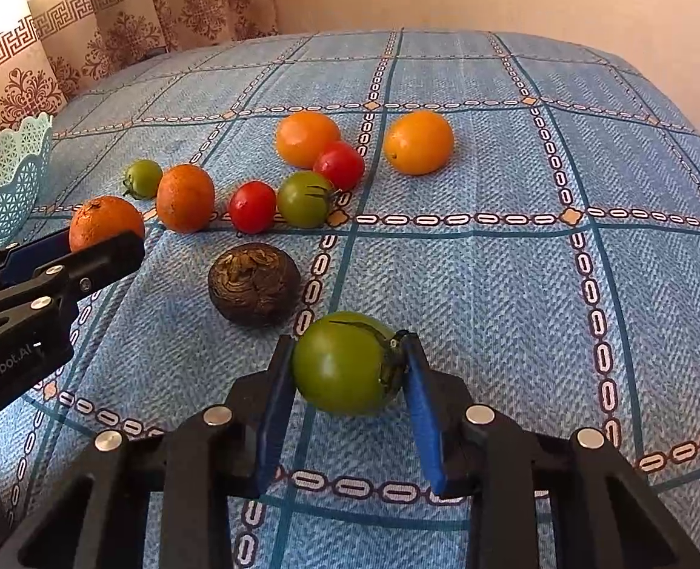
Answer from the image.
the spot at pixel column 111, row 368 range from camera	6.0 in
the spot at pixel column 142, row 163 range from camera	8.7 in
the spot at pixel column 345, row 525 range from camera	4.2 in
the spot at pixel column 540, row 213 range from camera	7.0 in
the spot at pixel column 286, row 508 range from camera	4.4 in
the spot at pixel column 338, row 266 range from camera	6.9 in
